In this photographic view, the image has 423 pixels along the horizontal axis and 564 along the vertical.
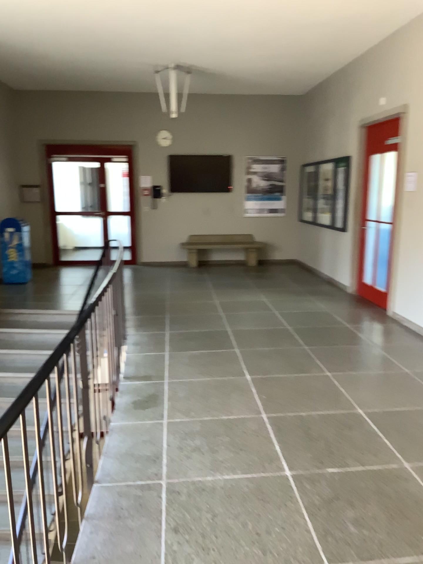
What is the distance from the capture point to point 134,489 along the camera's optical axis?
2482mm

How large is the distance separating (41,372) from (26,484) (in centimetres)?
40

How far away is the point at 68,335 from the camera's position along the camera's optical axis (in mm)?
2232

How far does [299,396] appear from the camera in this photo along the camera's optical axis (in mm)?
3543

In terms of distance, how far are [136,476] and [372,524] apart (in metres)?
1.23

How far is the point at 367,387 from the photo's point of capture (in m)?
3.69

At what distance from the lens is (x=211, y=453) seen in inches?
110

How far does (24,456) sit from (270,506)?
127 centimetres

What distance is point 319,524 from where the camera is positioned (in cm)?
221

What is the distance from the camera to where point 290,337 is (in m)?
4.88

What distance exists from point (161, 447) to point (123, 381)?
1.05m

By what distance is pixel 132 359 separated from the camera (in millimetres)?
4273

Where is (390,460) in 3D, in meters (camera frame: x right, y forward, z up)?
(1.04, 2.73, -1.07)

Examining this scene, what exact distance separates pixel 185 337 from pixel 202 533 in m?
2.79

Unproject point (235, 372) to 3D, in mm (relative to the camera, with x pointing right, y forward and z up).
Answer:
(214, 4012, -821)

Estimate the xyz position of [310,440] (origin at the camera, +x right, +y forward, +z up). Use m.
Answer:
(0.62, 2.94, -1.03)

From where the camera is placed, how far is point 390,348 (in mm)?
4594
